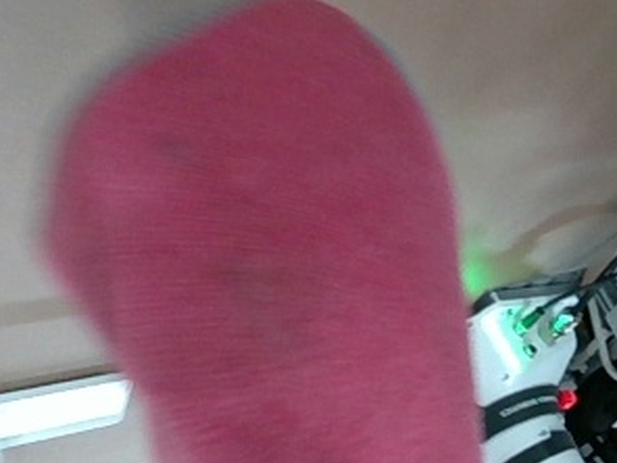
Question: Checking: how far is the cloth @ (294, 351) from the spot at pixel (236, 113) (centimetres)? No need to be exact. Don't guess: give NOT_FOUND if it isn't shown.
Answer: 8cm.

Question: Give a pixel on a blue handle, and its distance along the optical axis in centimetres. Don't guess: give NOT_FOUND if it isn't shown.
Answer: NOT_FOUND

